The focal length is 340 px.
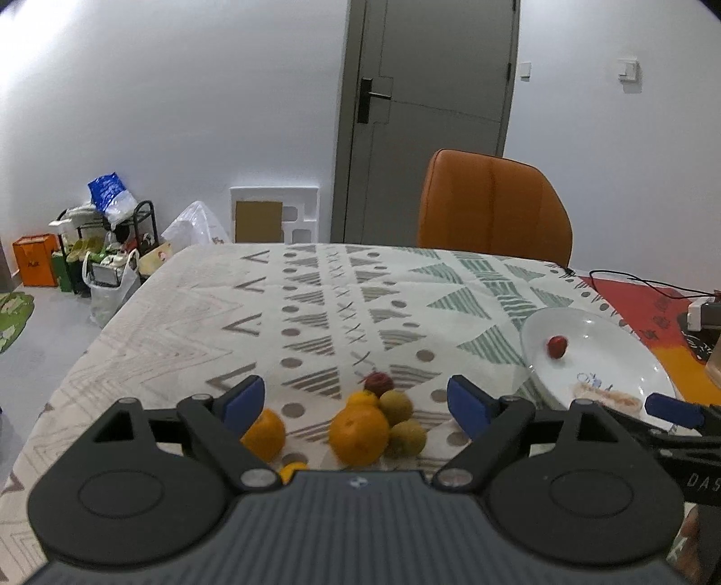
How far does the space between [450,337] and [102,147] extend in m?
2.05

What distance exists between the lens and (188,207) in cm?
147.2

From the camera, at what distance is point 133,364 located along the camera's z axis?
0.874 ft

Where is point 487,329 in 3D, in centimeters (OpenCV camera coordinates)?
(15.2, 3.3, 37.2)

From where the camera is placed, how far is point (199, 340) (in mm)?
311

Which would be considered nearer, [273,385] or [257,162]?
[273,385]

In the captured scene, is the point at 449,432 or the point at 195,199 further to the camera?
the point at 195,199

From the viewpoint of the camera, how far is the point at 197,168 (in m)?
1.52

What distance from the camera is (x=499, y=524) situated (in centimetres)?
4.4

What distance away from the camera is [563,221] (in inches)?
30.86

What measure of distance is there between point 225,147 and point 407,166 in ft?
3.12

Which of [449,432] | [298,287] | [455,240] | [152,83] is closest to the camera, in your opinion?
[449,432]

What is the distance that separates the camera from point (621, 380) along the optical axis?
0.30 meters

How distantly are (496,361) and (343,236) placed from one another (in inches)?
61.01

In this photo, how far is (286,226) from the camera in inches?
67.47

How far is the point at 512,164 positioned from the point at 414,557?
0.98 m

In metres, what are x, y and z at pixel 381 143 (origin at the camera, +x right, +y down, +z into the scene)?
(0.117, -0.794, 1.564)

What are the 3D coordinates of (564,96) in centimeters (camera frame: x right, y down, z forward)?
(89.8, -88.8, 104.7)

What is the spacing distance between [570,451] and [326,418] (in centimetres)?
21.7

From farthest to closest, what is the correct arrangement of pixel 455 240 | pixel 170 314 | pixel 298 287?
pixel 455 240, pixel 298 287, pixel 170 314

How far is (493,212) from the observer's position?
82.1 centimetres

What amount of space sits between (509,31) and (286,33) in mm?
1189

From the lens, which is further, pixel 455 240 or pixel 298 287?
pixel 455 240
